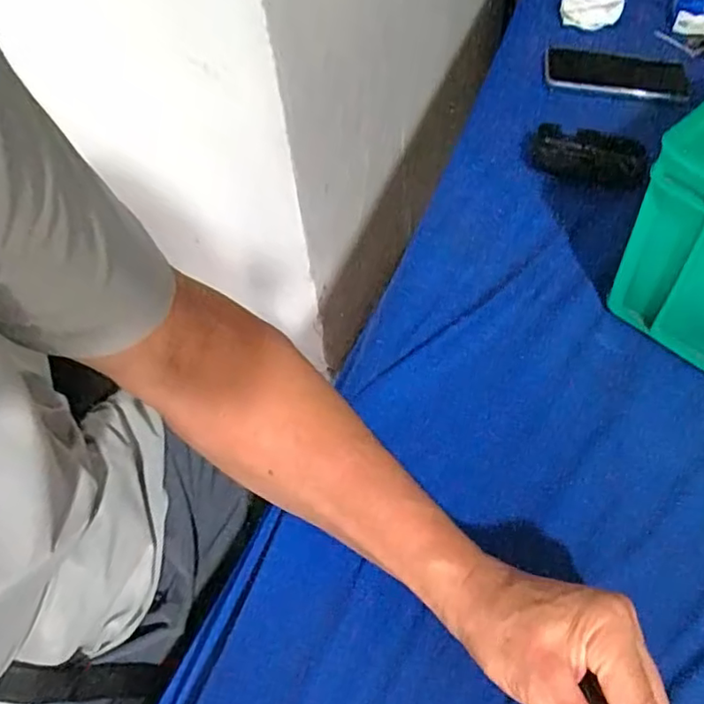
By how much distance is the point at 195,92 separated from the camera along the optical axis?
892mm

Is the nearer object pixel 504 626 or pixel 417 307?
pixel 504 626

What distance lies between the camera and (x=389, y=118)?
3.841 feet

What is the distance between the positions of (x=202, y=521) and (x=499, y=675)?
31.2cm

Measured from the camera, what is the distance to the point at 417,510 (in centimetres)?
31.8

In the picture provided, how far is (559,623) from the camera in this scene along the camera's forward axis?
252 millimetres

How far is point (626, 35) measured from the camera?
0.768m

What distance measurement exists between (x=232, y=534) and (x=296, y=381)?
0.704 feet

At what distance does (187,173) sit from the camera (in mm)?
965

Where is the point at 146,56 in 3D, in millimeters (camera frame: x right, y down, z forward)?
(-234, -345, 870)

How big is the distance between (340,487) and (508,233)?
0.316 m

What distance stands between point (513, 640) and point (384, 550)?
0.294 feet

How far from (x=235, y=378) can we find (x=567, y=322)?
0.892 ft

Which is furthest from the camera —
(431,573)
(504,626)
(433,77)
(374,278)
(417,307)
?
(374,278)

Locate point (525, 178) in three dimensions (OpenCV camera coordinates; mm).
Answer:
(176, -162, 596)

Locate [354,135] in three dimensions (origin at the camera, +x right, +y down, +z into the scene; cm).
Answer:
(2.5, -38.5, 122.2)

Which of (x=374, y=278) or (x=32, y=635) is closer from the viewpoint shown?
(x=32, y=635)

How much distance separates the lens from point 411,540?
0.310 m

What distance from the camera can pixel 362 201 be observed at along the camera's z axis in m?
1.291

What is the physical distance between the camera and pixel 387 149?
3.980 feet

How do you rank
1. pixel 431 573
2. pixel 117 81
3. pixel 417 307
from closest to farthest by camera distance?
pixel 431 573 → pixel 417 307 → pixel 117 81

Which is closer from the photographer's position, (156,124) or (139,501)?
(139,501)

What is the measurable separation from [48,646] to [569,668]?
0.320 metres
